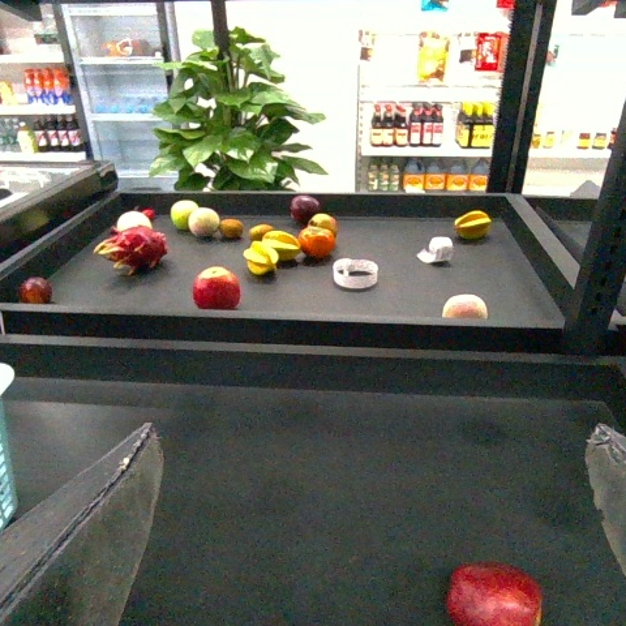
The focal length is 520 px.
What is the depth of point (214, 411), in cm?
79.4
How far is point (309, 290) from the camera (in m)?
1.111
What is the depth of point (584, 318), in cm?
80.9
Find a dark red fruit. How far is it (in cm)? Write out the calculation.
Position in the image: (493, 597)
Edges: (446, 594), (541, 594)
Size in pixels = 541 - 446 = 95 px
Actual size: about 8.7 cm
Depth = focal length * actual size / size in pixels = 520 * 8.7 / 95 = 47.6 cm
